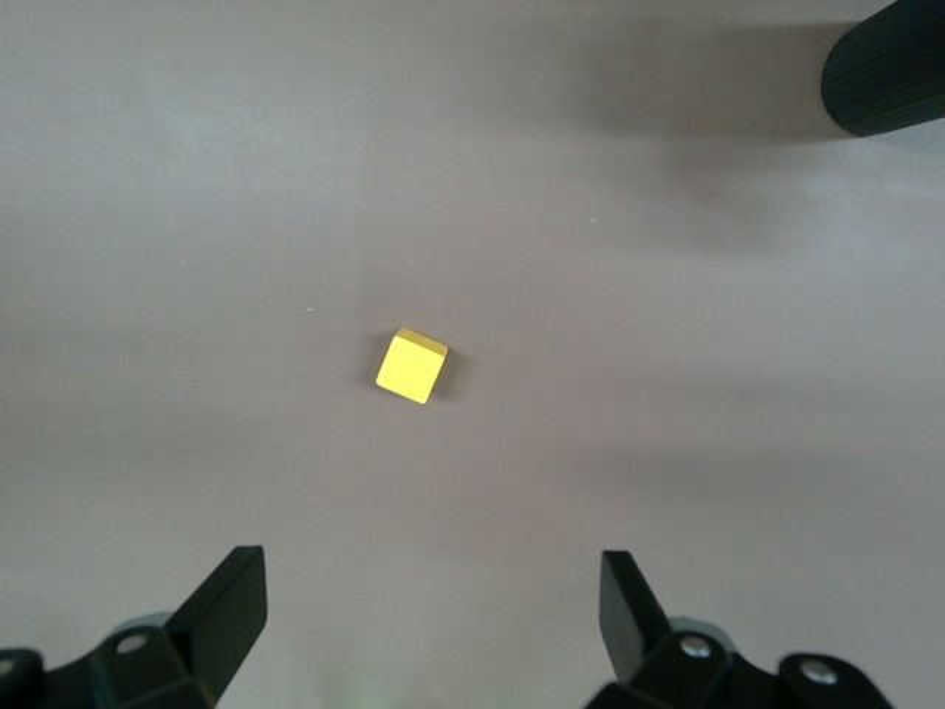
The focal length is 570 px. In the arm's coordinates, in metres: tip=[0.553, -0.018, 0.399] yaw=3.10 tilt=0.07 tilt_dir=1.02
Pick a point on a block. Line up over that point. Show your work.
Block: at (411, 365)
Going straight down, the gripper lands at: (475, 343)
Offset right in the image ~ -0.058 m
Offset up in the image ~ -0.012 m
Image right, in the arm's axes = (cos(yaw), sin(yaw)) = (cos(3.10), sin(3.10)) = (-0.999, 0.042)
Image up, in the arm's axes = (-sin(yaw), cos(yaw)) = (-0.042, -0.999)
Move = offset right * image right + offset up * image up = -0.058 * (-0.999, 0.042) + (-0.012) * (-0.042, -0.999) = (0.058, 0.010) m
Goal = tip + move = (0.553, -0.018) + (0.058, 0.010) = (0.611, -0.008) m
Distance to move = sqrt(0.058**2 + 0.010**2) = 0.059 m
Lined up already (within 0.02 m)? 0.059 >= 0.02, so no
